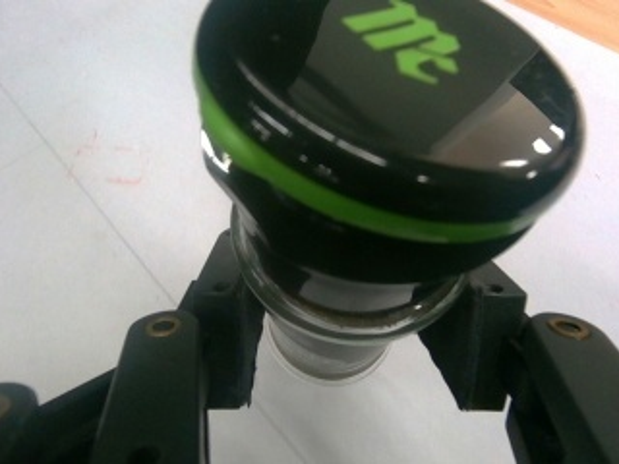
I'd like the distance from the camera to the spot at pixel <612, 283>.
188 mm

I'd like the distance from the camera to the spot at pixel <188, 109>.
248 mm

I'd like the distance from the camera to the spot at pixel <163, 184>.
220 mm

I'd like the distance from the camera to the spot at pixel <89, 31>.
287 mm

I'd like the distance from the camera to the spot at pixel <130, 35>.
284 mm

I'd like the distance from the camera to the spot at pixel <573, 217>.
205 mm

